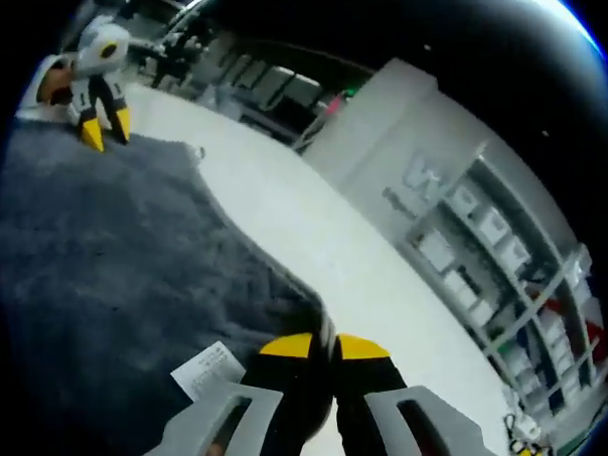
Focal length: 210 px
The spot at pixel [186, 94] is at a depth of two hundred forty-two centimetres.
The spot at pixel [310, 127] has a depth from the camera of two hundred fifty-six centimetres.
Going straight from the spot at pixel [391, 197] to the spot at pixel [186, 94] covers three hundred thirty-two centimetres.
